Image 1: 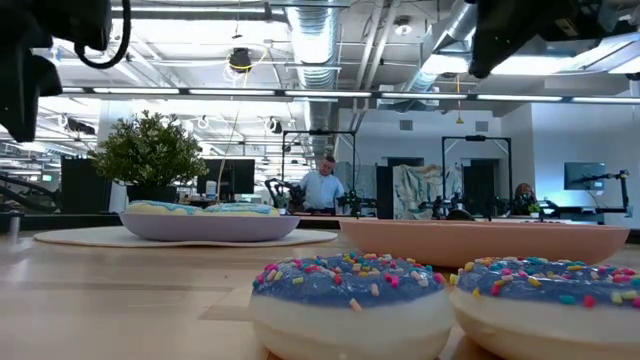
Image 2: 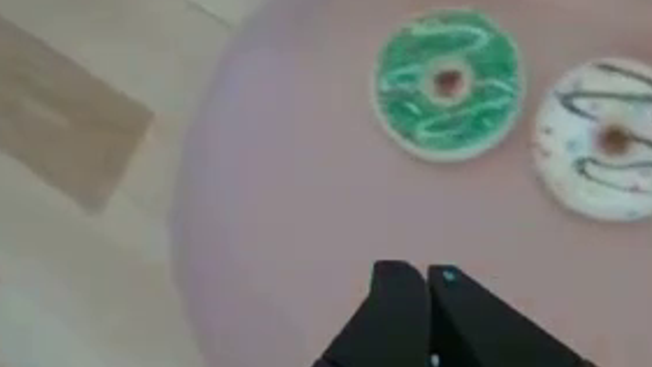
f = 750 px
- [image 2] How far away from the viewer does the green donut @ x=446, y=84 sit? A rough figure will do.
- 0.24 m
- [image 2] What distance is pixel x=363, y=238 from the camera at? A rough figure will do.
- 0.26 m
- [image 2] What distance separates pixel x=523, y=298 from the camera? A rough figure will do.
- 0.24 m
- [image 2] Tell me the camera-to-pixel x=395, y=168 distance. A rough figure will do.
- 0.26 m
